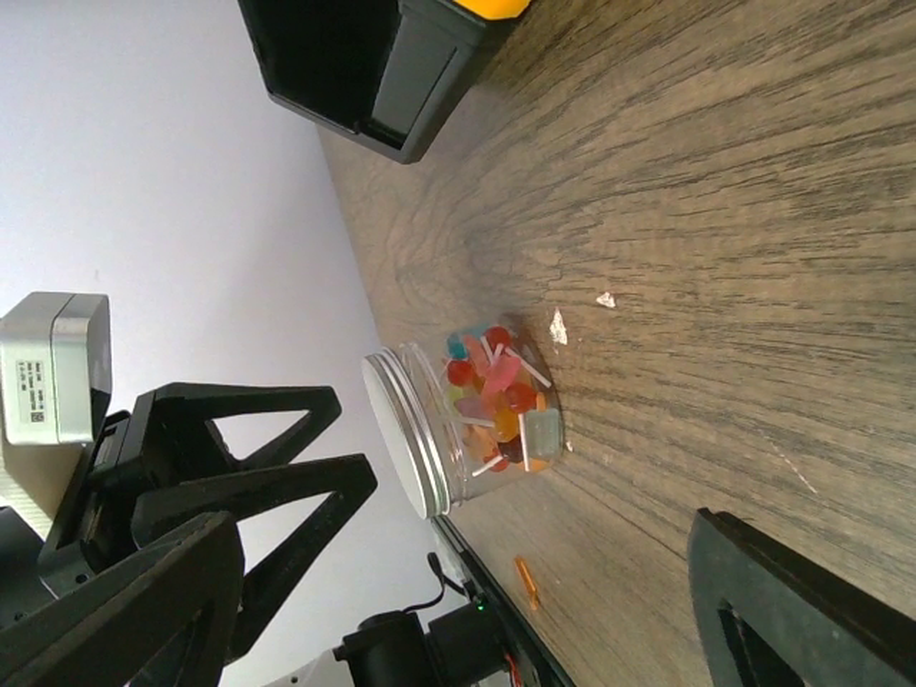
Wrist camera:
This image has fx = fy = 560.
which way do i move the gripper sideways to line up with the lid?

left

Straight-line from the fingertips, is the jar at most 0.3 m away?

yes

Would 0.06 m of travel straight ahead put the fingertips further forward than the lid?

no

